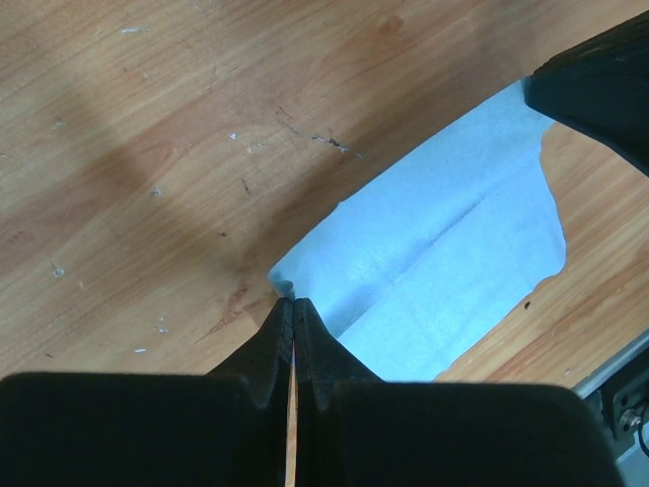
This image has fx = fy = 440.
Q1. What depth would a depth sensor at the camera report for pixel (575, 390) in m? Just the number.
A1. 0.300

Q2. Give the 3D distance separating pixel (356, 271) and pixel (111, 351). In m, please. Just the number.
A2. 0.095

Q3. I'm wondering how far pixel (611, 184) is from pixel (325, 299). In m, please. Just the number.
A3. 0.164

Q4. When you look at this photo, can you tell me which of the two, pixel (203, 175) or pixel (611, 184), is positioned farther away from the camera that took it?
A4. pixel (611, 184)

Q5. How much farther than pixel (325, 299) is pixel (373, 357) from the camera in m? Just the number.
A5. 0.033

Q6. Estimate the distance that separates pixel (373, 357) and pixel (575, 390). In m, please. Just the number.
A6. 0.180

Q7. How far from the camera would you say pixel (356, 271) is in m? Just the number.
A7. 0.173

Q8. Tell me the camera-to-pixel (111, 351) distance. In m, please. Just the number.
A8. 0.148

